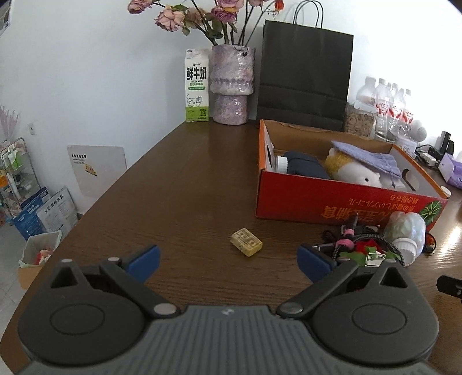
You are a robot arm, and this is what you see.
Q1. Which is the more distant of the small yellow rectangular block and the dark navy pouch?
A1. Between the small yellow rectangular block and the dark navy pouch, the object deeper in the scene is the dark navy pouch.

Q2. i wonder if the small yellow rectangular block is wider than 40 millimetres
Return a boolean.
A2. false

Q3. So how long's the small yellow rectangular block? No need to be exact.
A3. A ruler laid along the small yellow rectangular block would read about 35 millimetres.

Q4. Where along the depth axis is the brown wooden table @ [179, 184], counting from the camera? No need to be exact.
A4. The z-distance from the camera to the brown wooden table is 349 millimetres.

